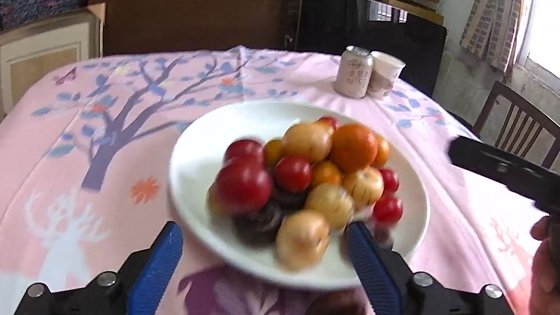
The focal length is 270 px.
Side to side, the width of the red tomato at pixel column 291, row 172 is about 31 mm.
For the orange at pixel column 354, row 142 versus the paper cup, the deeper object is the paper cup.
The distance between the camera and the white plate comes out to 269 mm.
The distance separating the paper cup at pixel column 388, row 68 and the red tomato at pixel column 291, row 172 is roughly 375 mm.
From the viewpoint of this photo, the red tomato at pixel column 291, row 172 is 215 mm away.
